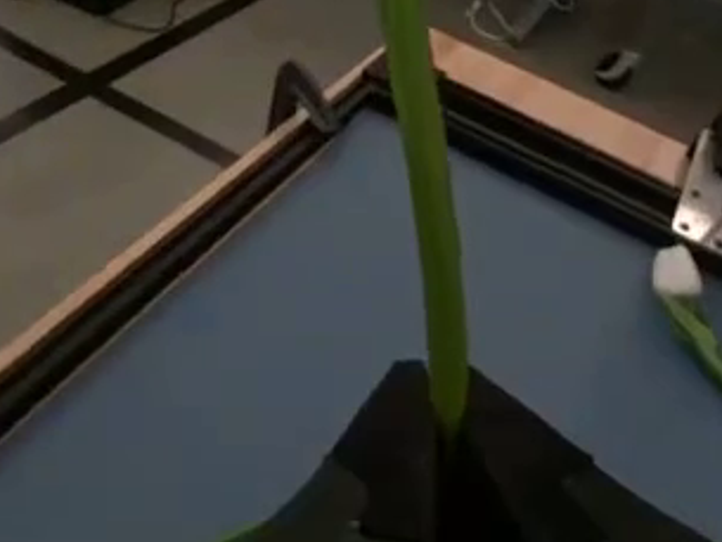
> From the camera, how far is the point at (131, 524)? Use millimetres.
385 millimetres.
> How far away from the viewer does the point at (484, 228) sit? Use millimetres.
605 millimetres.
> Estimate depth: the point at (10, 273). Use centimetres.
158.1 centimetres.
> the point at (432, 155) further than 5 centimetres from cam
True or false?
True.
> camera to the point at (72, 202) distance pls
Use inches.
69.3 inches.
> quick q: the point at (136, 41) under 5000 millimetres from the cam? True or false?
True.
